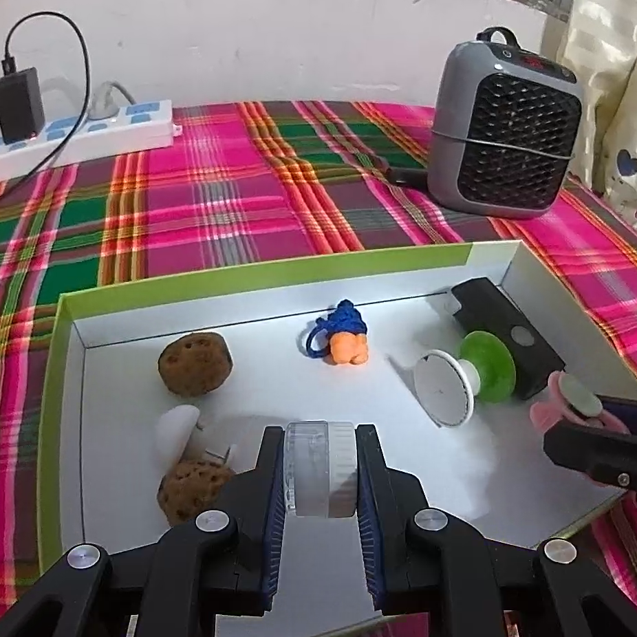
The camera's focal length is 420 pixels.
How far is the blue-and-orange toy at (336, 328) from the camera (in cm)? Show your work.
True size ~ 2.6 cm
Opposite edges: (336, 306), (336, 364)
Size in the image = 364 - 306 = 58 px
Depth = focal length * true size / size in the image = 420 * 2.6 / 58 = 18.8 cm
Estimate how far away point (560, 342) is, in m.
0.20
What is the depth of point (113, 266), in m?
0.22
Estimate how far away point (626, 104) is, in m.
0.49
